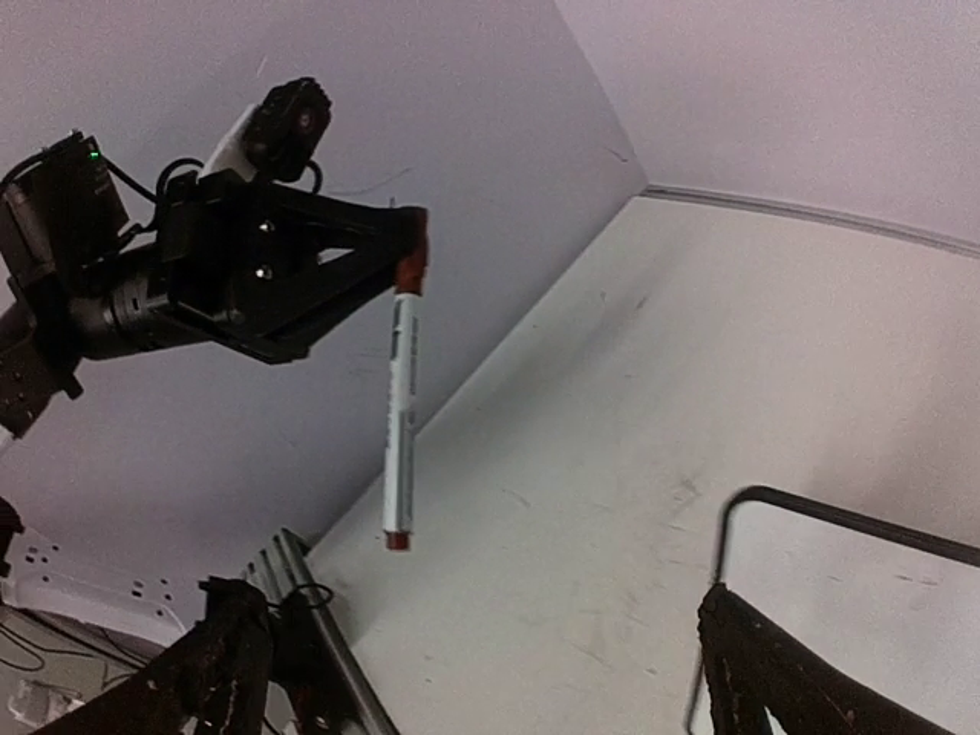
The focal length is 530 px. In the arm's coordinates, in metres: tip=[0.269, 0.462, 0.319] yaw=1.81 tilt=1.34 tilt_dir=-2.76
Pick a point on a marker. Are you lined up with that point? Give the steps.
Marker: pixel (400, 458)
Spot straight below the gripper: below the image
Error right in the image: about -0.053 m
Error up in the image: about 0.084 m
Image right, in the arm's axes = (cos(yaw), sin(yaw)) = (cos(1.81), sin(1.81)) = (-0.237, 0.972)
Image up, in the arm's axes = (-sin(yaw), cos(yaw)) = (-0.972, -0.237)
Move = error right * image right + error up * image up = -0.053 * (-0.237, 0.972) + 0.084 * (-0.972, -0.237) = (-0.069, -0.071) m
New position = tip + move = (0.269, 0.462) + (-0.069, -0.071) = (0.200, 0.391) m
Distance to move = sqrt((-0.069)^2 + (-0.071)^2) = 0.099 m
Lined up (within 0.02 m)? 0.099 >= 0.02, so no
